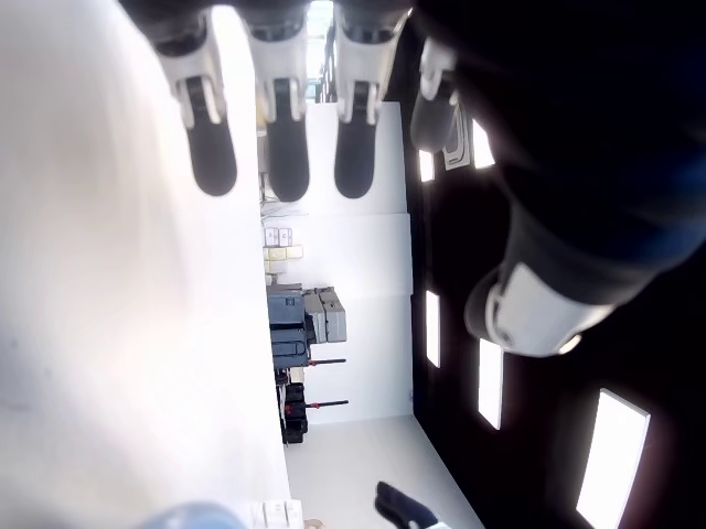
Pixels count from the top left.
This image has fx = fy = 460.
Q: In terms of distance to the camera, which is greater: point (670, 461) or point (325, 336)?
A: point (325, 336)
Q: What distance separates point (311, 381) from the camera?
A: approx. 4.07 m
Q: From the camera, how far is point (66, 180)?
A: approx. 0.07 m
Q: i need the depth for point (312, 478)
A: approx. 3.37 m
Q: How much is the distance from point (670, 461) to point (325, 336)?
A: approx. 2.40 m
